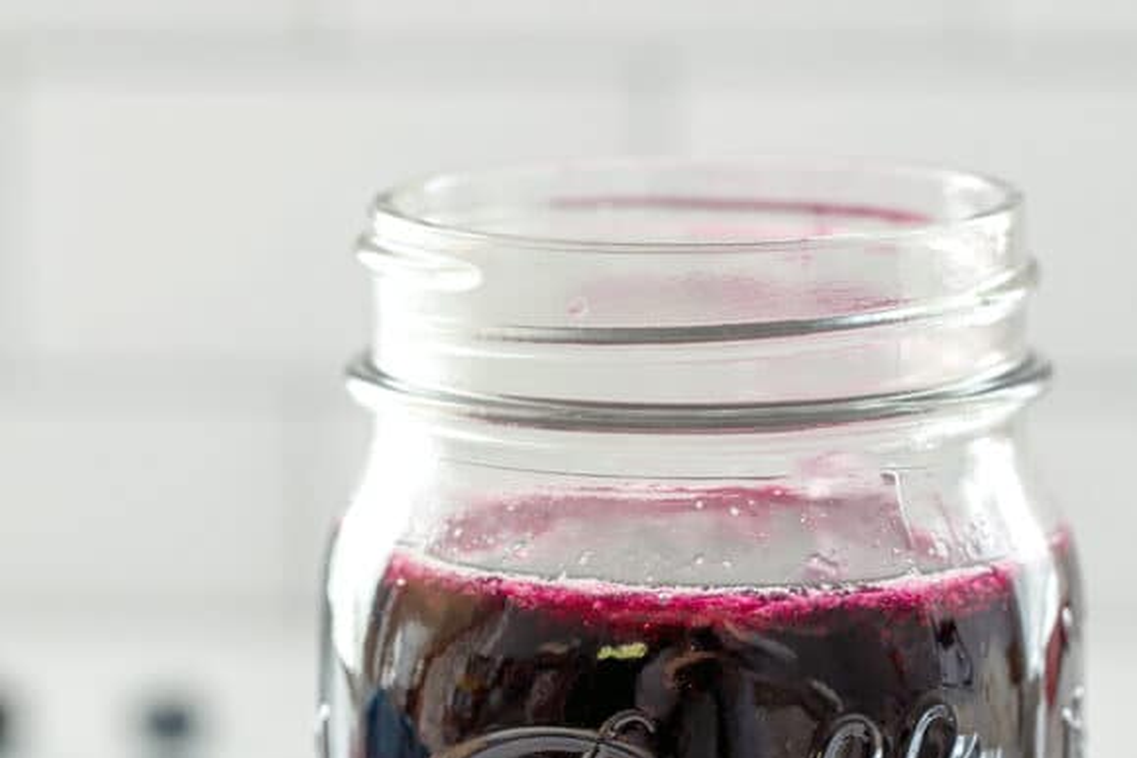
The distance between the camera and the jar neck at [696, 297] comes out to 452 mm.
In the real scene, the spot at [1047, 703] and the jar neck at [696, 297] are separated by 58 mm, point to point.
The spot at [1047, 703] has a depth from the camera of 465 mm.
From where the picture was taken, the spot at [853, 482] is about 453 mm away.
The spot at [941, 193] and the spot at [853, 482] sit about 54 mm from each other.
